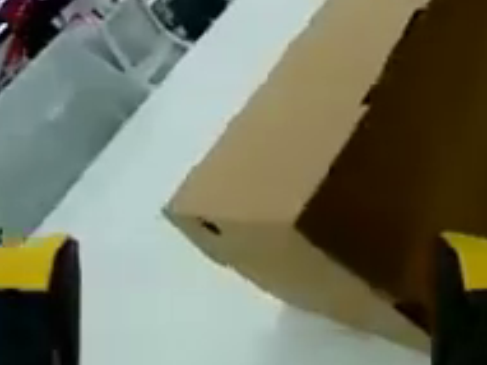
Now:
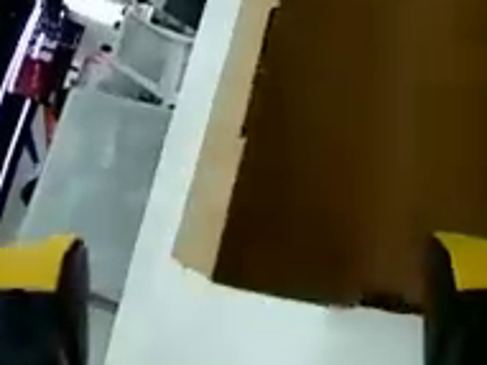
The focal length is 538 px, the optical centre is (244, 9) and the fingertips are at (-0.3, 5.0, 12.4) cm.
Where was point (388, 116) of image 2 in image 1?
[457, 151]
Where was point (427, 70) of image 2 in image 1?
out of view
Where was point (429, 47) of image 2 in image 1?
out of view
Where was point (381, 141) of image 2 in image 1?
[444, 170]
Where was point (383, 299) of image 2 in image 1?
[397, 311]
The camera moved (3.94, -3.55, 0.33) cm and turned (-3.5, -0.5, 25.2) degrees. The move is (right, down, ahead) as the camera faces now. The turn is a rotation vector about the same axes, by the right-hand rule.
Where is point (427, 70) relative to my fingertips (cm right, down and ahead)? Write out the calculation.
Same point in image 1: out of view, so can't triangulate
Estimated depth ≈ 17.5 cm
Right of the camera ≈ 6.2 cm
Down from the camera ≈ 2.1 cm
Offset = (right, down, depth) - fingertips = (6.2, 2.1, 17.5) - (-0.3, 5.0, 12.4) = (6.5, -2.9, 5.1) cm
If I closed now, would that point be between the fingertips? no
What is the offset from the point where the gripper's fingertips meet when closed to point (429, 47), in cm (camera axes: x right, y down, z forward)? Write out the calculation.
Same point in image 1: out of view, so can't triangulate
Estimated depth ≈ 17.8 cm
Right of the camera ≈ 6.4 cm
Down from the camera ≈ 1.3 cm
Offset = (right, down, depth) - fingertips = (6.4, 1.3, 17.8) - (-0.3, 5.0, 12.4) = (6.7, -3.7, 5.4) cm
If I closed now, would that point be between the fingertips? no
